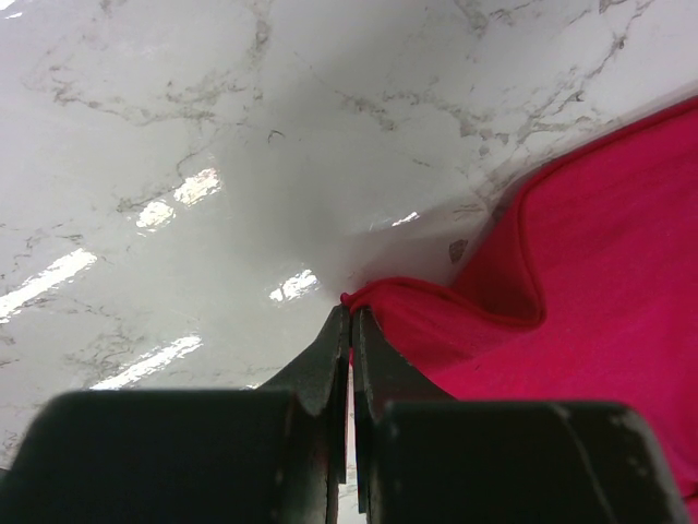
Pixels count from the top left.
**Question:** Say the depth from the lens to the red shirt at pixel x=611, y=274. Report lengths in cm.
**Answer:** The red shirt at pixel x=611, y=274 sits about 17.2 centimeters away.

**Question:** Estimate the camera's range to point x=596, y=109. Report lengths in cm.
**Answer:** 12.9 centimeters or so.

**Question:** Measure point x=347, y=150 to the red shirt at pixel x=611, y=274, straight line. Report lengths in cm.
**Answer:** The distance is about 12.3 centimeters.

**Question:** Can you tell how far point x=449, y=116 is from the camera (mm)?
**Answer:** Its depth is about 122 millimeters.

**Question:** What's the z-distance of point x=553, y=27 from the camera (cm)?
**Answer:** About 11.1 centimeters from the camera.

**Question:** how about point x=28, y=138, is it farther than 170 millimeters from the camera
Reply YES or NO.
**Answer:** NO

